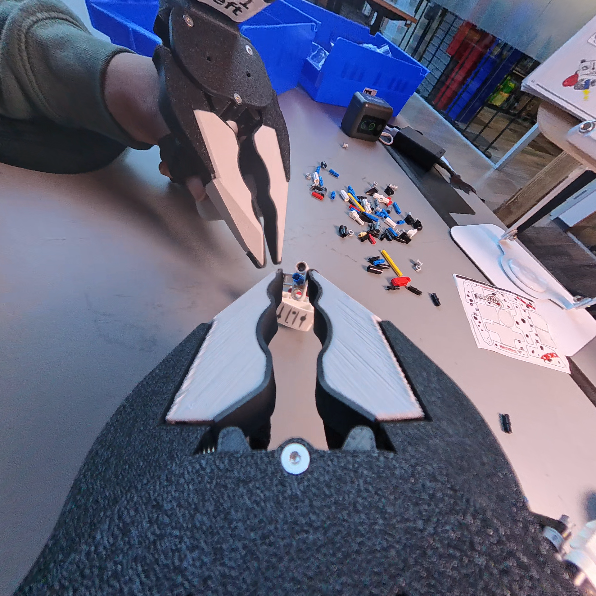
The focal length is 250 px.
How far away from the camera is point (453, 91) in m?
3.846

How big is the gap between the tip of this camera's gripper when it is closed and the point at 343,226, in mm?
174

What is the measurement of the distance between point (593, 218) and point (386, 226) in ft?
13.034

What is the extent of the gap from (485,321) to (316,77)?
525mm

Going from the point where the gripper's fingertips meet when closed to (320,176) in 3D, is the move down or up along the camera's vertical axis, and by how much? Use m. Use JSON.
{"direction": "up", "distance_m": 0.157}

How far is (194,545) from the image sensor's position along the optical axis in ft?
0.134

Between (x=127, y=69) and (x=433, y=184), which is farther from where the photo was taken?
(x=433, y=184)

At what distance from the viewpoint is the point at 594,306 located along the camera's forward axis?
172.1 cm

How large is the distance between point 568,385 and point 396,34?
6459 mm

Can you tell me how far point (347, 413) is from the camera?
6.8 centimetres

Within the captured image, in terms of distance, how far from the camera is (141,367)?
0.160 metres

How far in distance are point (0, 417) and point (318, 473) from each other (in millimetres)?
176

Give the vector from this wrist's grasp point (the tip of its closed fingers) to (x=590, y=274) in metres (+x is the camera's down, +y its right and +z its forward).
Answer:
(-0.210, 2.769, 2.211)

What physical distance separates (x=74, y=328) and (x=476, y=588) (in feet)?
0.689

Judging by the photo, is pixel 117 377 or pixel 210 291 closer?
pixel 117 377

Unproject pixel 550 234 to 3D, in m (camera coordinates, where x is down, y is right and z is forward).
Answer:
(-0.658, 2.603, 2.581)

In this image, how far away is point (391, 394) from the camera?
69mm

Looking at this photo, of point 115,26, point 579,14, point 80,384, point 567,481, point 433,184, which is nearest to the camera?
point 80,384

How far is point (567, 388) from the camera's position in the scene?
28.1 centimetres

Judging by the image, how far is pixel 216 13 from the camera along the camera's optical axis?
15.9 centimetres

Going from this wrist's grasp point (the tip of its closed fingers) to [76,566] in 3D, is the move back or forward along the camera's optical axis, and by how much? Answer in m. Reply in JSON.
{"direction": "back", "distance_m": 0.114}

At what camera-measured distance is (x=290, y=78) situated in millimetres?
472

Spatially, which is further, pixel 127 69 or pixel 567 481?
pixel 567 481

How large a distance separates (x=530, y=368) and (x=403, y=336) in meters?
0.299

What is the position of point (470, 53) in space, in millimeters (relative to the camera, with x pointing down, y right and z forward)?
(-3532, 2484, 3608)

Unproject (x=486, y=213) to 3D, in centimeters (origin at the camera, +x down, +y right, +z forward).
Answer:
(-16.5, 36.9, 48.9)

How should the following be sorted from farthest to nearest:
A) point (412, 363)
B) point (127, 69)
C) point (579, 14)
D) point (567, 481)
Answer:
1. point (579, 14)
2. point (567, 481)
3. point (127, 69)
4. point (412, 363)
